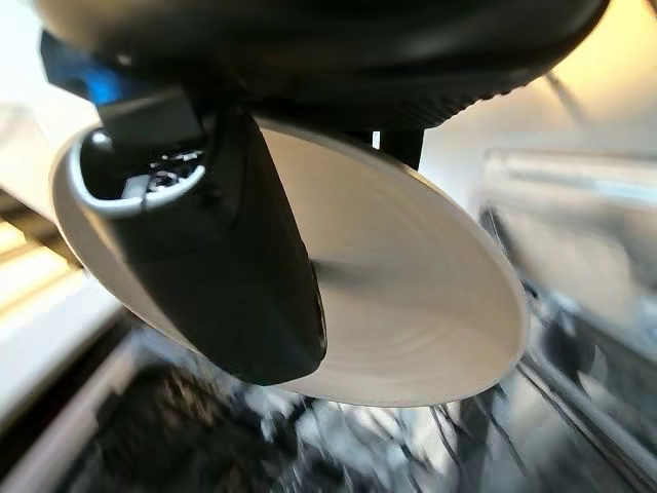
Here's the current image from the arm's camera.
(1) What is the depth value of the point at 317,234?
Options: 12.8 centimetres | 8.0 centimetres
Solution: 12.8 centimetres
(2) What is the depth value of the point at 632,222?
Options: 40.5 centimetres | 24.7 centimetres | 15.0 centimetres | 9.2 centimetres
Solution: 24.7 centimetres
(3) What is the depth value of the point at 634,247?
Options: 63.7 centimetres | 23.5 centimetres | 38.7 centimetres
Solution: 23.5 centimetres
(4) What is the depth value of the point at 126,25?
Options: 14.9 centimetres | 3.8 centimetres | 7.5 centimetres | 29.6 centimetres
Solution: 3.8 centimetres
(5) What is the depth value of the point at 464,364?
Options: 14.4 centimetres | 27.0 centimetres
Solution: 14.4 centimetres
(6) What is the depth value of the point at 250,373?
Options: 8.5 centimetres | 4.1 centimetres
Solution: 8.5 centimetres
